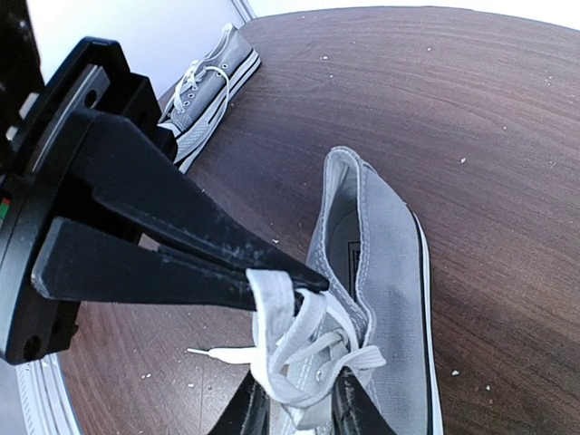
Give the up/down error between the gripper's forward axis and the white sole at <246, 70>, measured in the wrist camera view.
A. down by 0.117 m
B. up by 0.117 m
B. up by 0.117 m
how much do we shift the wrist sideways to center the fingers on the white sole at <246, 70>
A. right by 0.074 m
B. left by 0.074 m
B. left by 0.074 m
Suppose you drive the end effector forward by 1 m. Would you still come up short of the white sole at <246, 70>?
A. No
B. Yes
A. No
